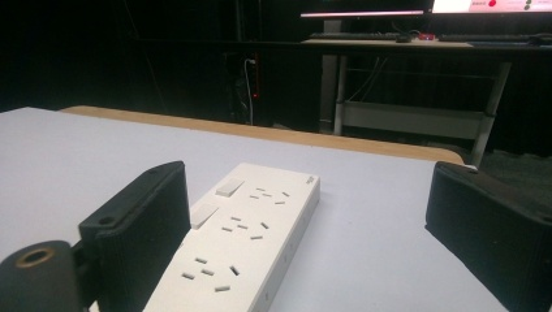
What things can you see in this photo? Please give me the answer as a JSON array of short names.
["power strip", "gripper fingers", "white tabletop", "desk", "monitors", "cables"]

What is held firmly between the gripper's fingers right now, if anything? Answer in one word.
Nothing

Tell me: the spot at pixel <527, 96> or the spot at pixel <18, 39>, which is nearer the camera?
spot at pixel <18, 39>

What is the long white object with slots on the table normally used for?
It is used to plug several electrical devices into one power source.

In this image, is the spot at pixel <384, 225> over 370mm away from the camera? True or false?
False.

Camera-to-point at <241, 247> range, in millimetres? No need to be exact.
187

